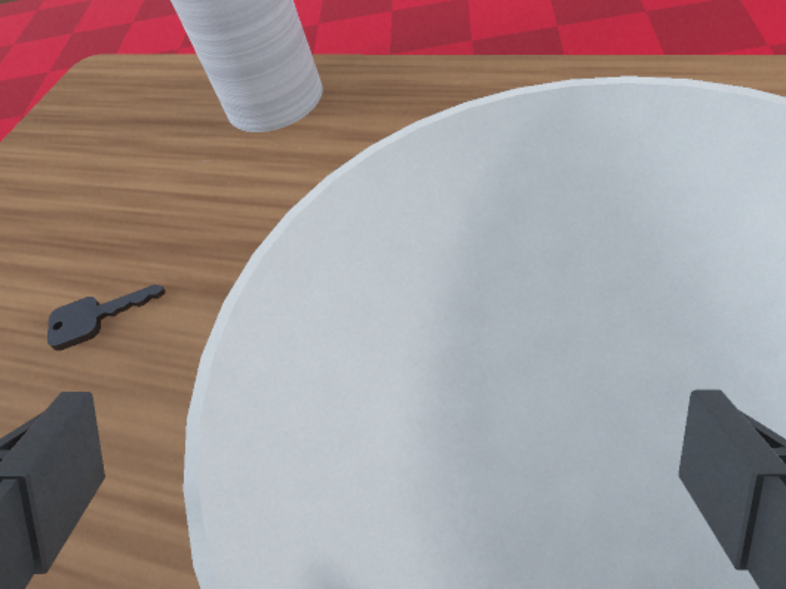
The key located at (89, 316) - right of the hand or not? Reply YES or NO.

NO

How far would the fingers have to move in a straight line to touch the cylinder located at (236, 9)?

8.2 in

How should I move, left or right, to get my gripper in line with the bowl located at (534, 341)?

Right

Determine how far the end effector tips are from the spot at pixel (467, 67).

9.1 in

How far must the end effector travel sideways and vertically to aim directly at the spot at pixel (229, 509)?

Left 1.3 in / down 0.9 in

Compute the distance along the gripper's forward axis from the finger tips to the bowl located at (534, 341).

3.2 in

